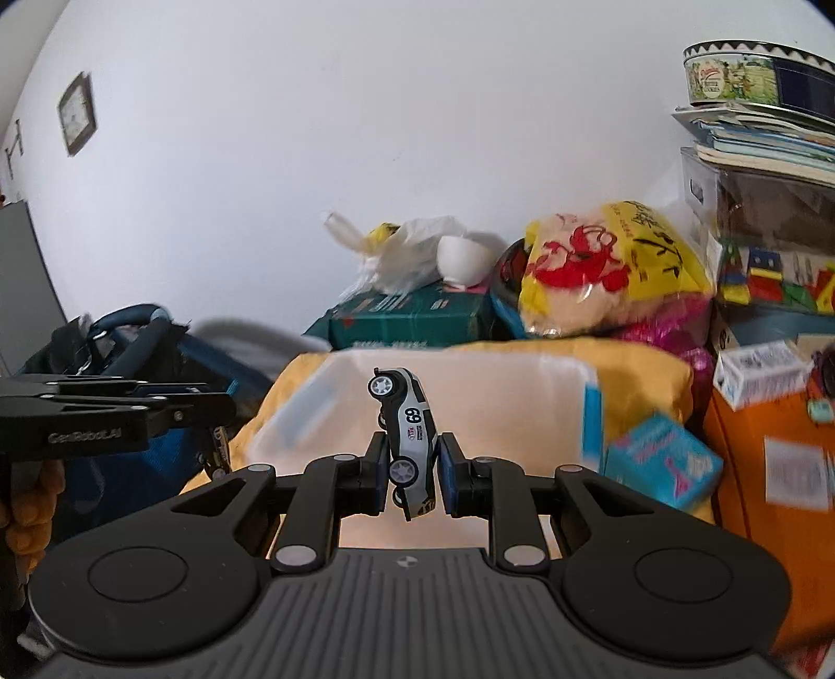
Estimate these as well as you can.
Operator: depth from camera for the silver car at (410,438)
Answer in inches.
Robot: about 5 in
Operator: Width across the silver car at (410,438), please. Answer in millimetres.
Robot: about 16 mm
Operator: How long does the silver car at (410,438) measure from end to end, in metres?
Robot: about 0.05 m
